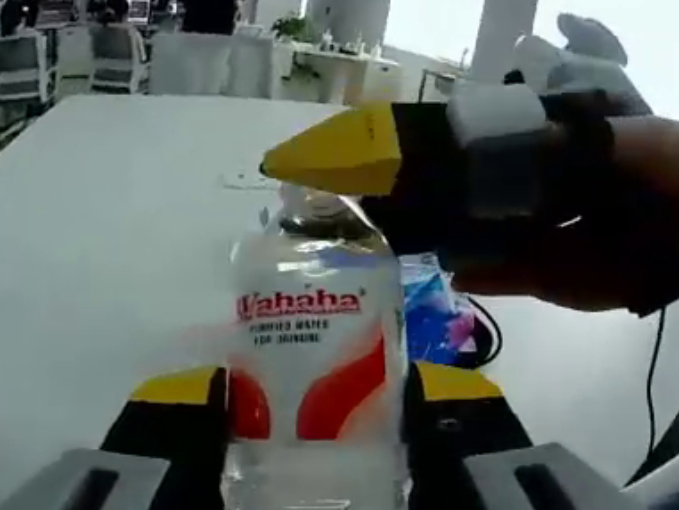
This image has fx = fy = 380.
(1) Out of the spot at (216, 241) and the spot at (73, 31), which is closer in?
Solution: the spot at (216, 241)
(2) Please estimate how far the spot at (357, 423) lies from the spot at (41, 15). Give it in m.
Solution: 3.845 m
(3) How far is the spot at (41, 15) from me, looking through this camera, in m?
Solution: 1.997 m
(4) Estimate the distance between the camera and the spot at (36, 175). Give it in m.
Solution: 0.442 m
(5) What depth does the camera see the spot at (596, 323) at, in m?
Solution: 0.415 m
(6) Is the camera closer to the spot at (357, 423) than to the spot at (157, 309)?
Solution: yep
